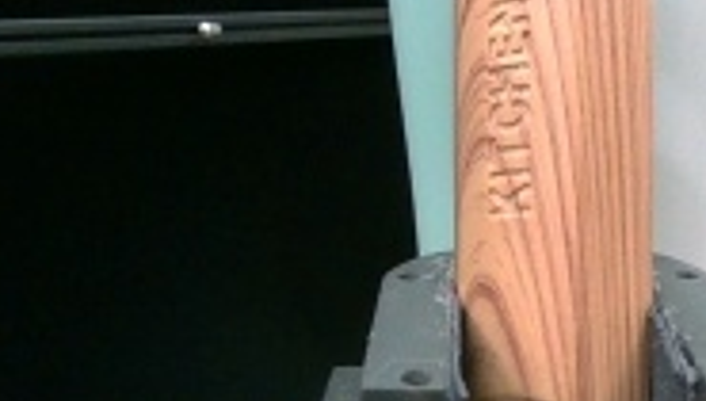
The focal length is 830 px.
Report the depth value at the spot at pixel [349, 196].
Answer: 1.33 metres
Report the depth value at the wooden-handled utensil at [551, 189].
Answer: 0.09 metres
Report the depth value at the spot at pixel [253, 101].
Answer: 1.24 metres
Report the depth value at the spot at pixel [215, 269].
Answer: 1.25 metres
Report the depth value at the spot at pixel [551, 387].
Answer: 0.09 metres
Report the depth value at the spot at pixel [700, 131].
Answer: 0.15 metres
Estimate the real-world distance between the spot at pixel [295, 93] and the wooden-handled utensil at [551, 189].
Answer: 1.19 metres
